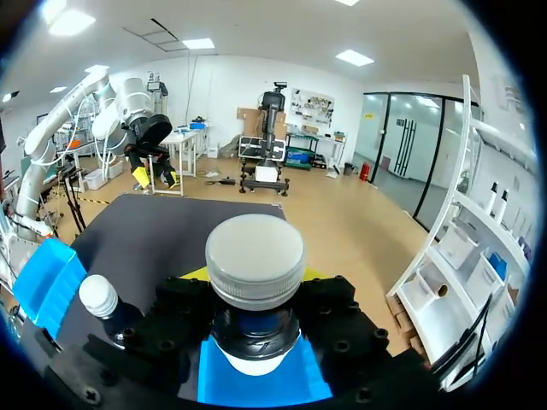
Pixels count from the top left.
Answer this for the image: the spot at pixel (x=196, y=182) closer to the camera than the spot at pixel (x=370, y=176)? (yes/no) Answer: Yes
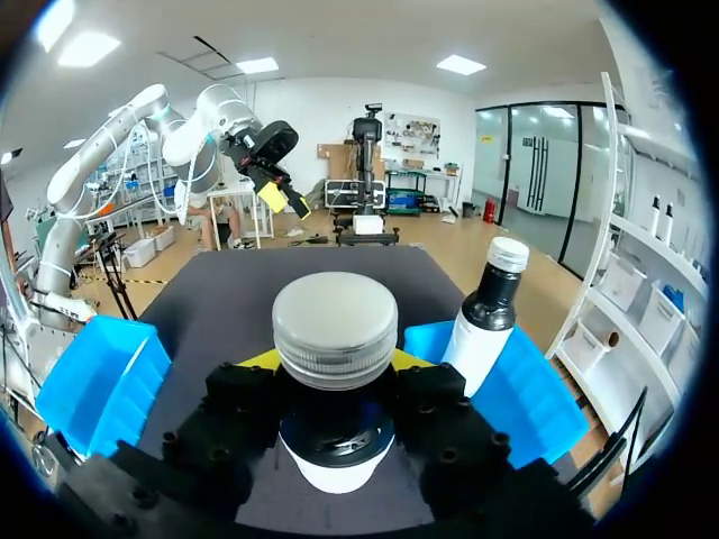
Answer this for the image: the spot at pixel (x=406, y=175) closer to the camera than the spot at pixel (x=301, y=238)? (yes/no) Answer: No
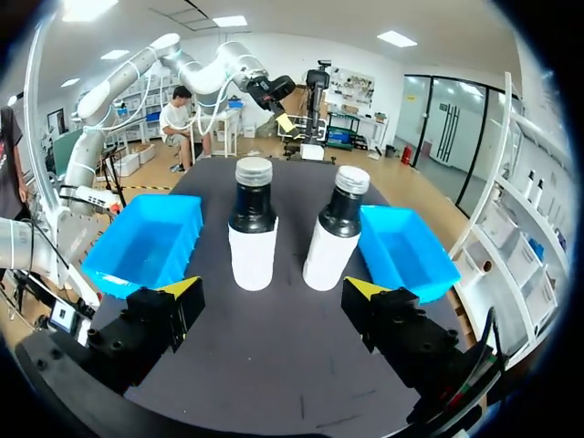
Answer this for the image: the spot at pixel (x=300, y=85) closer to the camera than the spot at pixel (x=320, y=321)? (yes/no) Answer: No
